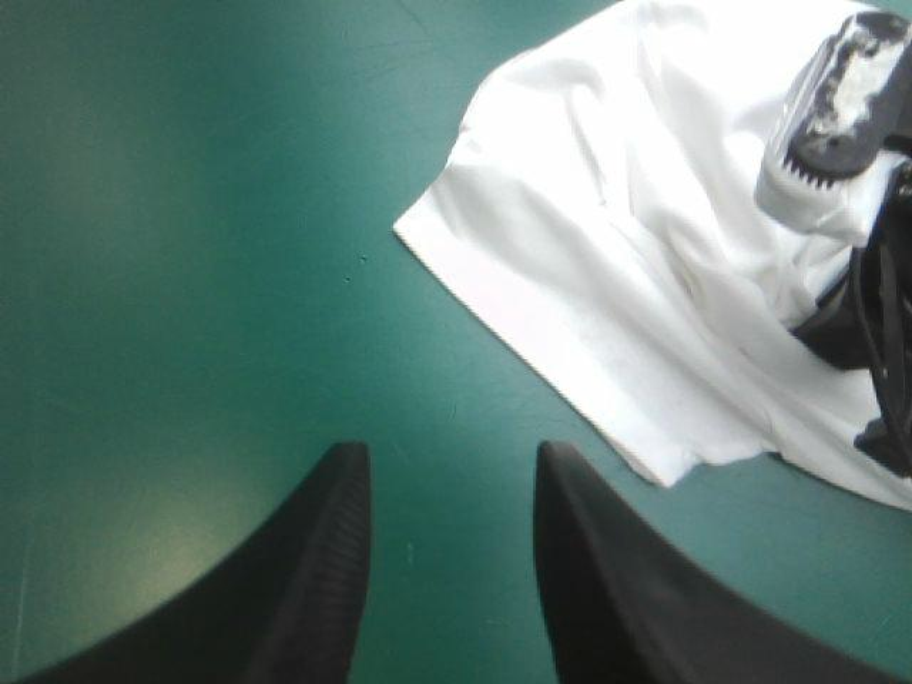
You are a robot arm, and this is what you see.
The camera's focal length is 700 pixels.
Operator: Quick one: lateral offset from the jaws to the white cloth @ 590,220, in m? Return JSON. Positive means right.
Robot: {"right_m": 0.073}
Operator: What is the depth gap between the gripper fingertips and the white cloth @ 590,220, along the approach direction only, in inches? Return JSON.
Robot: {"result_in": 10.1}
